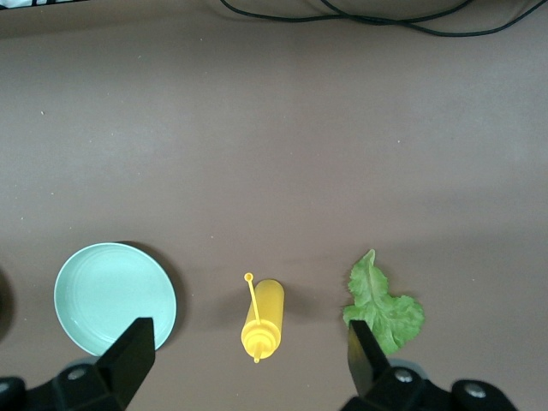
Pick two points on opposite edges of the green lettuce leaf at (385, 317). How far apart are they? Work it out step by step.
Real size ≈ 13.8 cm
Opposite edges: (350, 276), (406, 341)
Apparent size = √((406 - 350)² + (341 - 276)²) = 86 px
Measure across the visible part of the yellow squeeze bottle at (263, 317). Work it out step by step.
Real size ≈ 4.5 cm
Opposite edges: (246, 317), (281, 319)
Apparent size = √((281 - 246)² + (319 - 317)²) = 35 px
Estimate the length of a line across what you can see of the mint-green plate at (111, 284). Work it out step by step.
Real size ≈ 19.6 cm
Opposite edges: (55, 304), (173, 290)
Apparent size = √((173 - 55)² + (304 - 290)²) = 119 px
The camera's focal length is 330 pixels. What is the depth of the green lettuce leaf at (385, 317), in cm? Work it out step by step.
Distance from the camera = focal length · real size / apparent size = 330 · 13.8 / 86 = 53.0 cm
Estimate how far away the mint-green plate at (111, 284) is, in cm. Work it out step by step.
Distance from the camera = focal length · real size / apparent size = 330 · 19.6 / 119 = 54.4 cm
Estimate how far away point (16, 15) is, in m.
0.490
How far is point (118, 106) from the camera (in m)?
0.501
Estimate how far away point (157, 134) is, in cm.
50.3
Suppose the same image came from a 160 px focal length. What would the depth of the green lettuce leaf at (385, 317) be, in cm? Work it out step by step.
Distance from the camera = focal length · real size / apparent size = 160 · 13.8 / 86 = 25.7 cm
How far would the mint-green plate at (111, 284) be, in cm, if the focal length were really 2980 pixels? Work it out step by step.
Distance from the camera = focal length · real size / apparent size = 2980 · 19.6 / 119 = 490.8 cm
